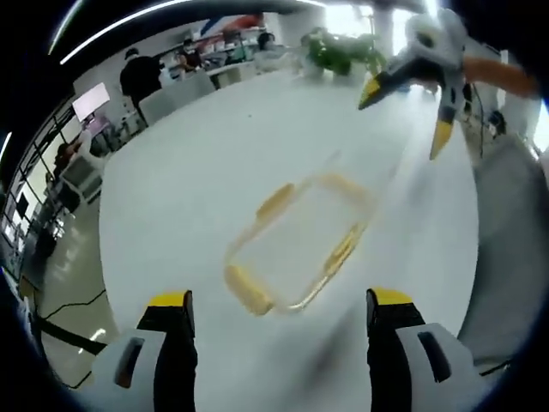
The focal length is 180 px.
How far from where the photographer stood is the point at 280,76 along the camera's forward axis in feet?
2.815

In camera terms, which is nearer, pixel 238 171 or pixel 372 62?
pixel 238 171

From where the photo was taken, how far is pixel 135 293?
0.176 meters

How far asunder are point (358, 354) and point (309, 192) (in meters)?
0.211

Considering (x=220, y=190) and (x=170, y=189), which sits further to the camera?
(x=170, y=189)

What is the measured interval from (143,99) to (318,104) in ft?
2.826

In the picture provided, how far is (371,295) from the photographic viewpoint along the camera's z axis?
92 millimetres

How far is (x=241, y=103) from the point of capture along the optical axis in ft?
1.869

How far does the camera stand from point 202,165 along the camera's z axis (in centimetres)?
33.7

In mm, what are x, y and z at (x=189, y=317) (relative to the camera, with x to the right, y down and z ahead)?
(-51, 62, 79)

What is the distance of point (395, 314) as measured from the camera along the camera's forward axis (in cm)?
6.6

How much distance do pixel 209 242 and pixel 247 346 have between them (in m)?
0.136

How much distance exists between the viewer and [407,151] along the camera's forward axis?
295 mm

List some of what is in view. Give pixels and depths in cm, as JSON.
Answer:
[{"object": "round white table", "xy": [171, 189], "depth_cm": 30.4}]

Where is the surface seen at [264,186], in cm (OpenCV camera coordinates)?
(-2.3, -2.9, 27.3)

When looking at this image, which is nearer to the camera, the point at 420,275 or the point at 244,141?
the point at 420,275

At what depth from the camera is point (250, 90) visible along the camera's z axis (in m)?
0.693

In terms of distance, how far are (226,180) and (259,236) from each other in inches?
5.00
